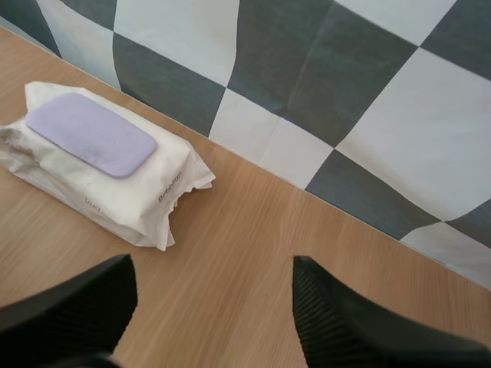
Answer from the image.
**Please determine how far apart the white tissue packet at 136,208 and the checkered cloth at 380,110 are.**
Approximately 0.251 m.

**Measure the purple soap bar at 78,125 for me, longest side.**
It comes to about 0.109 m.

